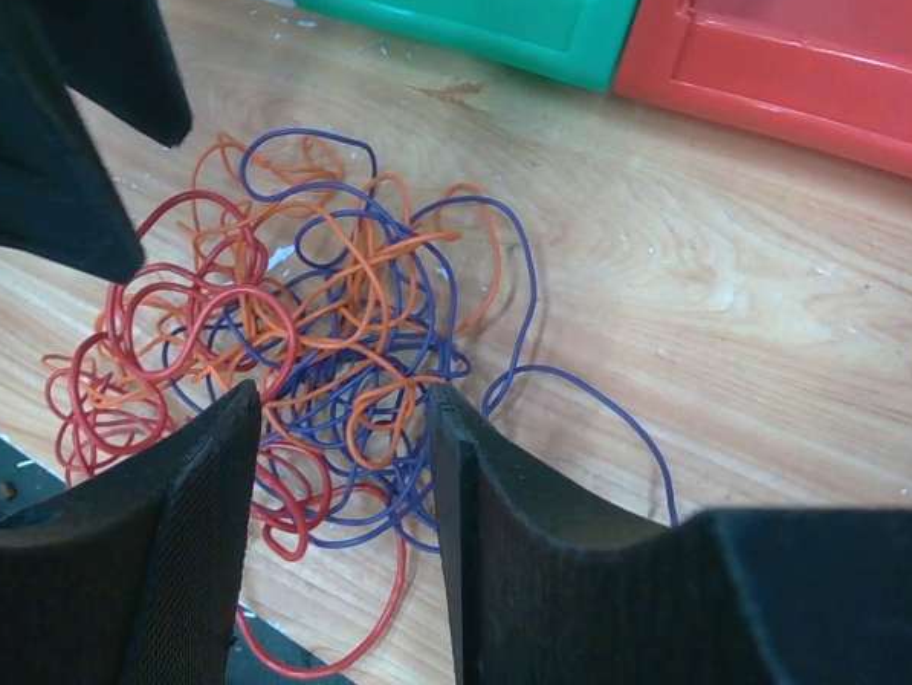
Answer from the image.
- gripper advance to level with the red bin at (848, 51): 86 millimetres
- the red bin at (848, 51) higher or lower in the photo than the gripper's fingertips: higher
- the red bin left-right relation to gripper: right
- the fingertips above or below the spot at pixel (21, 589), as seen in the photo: above
